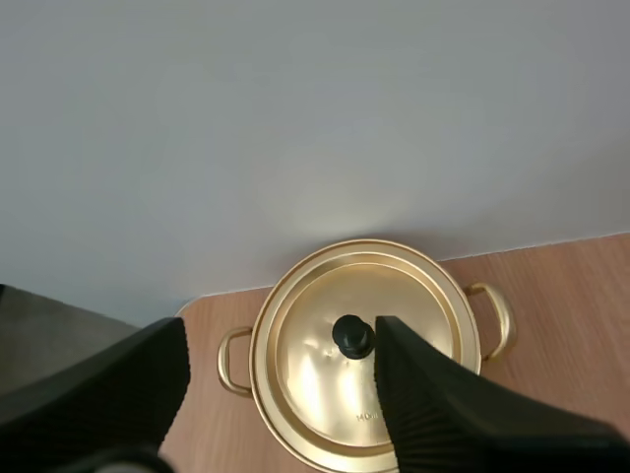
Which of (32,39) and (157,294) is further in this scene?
(157,294)

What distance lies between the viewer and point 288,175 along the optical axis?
0.250 m

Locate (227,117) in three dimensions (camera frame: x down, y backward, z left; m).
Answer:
(-0.063, -0.203, 0.050)

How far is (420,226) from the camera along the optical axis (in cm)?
31.1

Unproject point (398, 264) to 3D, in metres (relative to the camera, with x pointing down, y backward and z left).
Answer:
(0.023, -0.302, -0.060)

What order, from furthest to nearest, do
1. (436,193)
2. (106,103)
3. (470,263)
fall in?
(470,263), (436,193), (106,103)

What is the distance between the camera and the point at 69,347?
1.427 m

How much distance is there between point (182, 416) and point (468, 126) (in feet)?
1.211

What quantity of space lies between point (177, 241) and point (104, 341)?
51.34 inches

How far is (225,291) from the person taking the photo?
0.432 m

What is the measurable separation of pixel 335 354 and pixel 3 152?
9.68 inches

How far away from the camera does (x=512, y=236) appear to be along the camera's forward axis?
1.073 ft

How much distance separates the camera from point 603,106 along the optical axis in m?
0.200

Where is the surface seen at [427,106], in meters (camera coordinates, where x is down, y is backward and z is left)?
(-0.067, -0.199, -0.055)

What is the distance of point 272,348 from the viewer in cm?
30.5

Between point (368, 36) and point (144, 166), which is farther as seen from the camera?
point (144, 166)

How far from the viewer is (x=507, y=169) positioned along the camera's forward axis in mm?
248

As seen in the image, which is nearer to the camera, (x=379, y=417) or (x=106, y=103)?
(x=106, y=103)

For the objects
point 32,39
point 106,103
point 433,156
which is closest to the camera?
point 32,39

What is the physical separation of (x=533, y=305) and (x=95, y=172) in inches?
13.57

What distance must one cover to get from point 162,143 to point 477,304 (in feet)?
0.919

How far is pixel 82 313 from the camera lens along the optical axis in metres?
1.487

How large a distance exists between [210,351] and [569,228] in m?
0.362
